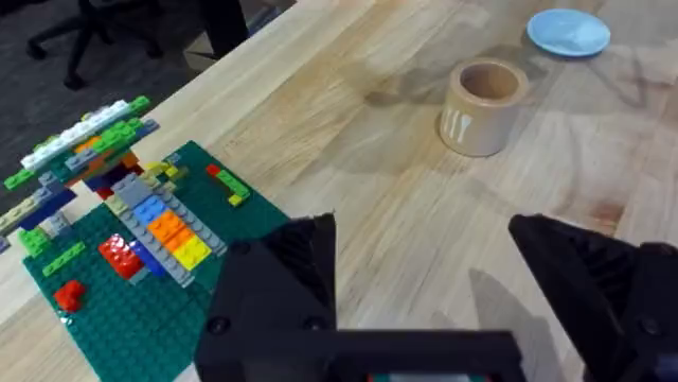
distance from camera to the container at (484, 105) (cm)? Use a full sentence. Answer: The distance between the lens and the container at (484, 105) is 28.3 cm.
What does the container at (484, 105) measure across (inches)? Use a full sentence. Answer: The container at (484, 105) is roughly 2.2 in across.
